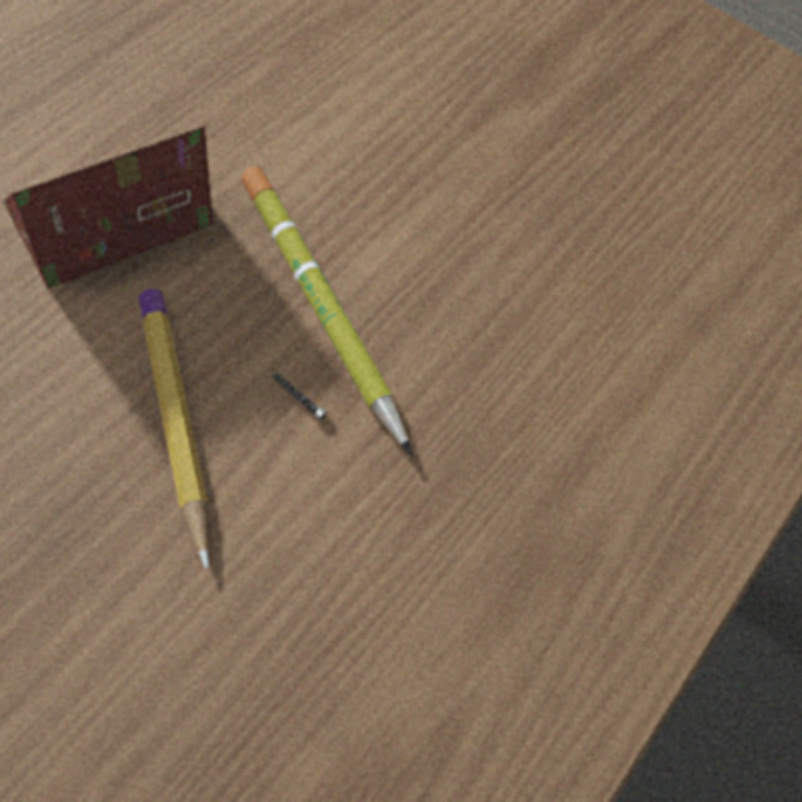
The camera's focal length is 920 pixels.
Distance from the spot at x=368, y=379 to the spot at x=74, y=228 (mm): 108 millimeters
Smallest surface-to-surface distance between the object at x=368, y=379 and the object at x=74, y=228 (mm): 16 millimeters
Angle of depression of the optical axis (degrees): 61 degrees
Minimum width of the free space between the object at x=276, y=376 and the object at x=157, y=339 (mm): 29 millimeters
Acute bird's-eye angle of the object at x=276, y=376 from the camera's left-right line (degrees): 41 degrees
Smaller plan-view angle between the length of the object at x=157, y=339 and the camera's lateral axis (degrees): 73 degrees
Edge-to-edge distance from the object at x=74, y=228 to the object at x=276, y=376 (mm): 67 millimeters
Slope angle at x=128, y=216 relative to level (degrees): 90 degrees
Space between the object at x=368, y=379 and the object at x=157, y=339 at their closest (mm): 45 millimeters
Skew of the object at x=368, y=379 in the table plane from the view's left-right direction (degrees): 62 degrees
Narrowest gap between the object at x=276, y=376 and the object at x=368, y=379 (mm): 13 millimeters
